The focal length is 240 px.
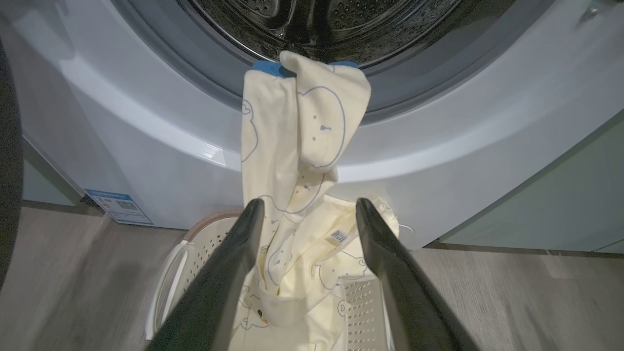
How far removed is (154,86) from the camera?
219mm

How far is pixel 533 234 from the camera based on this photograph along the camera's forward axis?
42.3 cm

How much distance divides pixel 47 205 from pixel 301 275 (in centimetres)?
55.7

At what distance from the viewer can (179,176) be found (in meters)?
0.314

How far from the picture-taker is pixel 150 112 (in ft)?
0.787

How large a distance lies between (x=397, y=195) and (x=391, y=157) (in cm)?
6.6

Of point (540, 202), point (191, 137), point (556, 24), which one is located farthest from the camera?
point (540, 202)

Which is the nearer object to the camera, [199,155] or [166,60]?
[166,60]

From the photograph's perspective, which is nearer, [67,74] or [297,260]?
[67,74]

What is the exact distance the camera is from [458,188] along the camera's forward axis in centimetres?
30.7

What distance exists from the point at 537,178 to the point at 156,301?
489 mm

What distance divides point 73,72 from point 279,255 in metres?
0.267

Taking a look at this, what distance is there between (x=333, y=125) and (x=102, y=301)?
0.488 metres

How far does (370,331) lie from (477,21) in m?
0.369

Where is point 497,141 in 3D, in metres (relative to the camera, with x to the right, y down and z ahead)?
(0.191, -0.029, 0.238)

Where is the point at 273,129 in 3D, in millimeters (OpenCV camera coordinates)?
(-36, -39, 231)

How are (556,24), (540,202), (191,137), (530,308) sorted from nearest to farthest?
(556,24), (191,137), (540,202), (530,308)

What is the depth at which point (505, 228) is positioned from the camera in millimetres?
400

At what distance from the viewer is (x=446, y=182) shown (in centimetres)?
29.7

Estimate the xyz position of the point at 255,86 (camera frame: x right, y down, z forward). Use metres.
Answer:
(-0.050, -0.075, 0.216)

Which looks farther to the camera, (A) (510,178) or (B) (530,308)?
(B) (530,308)

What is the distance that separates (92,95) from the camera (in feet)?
0.691

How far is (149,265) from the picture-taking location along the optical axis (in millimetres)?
430
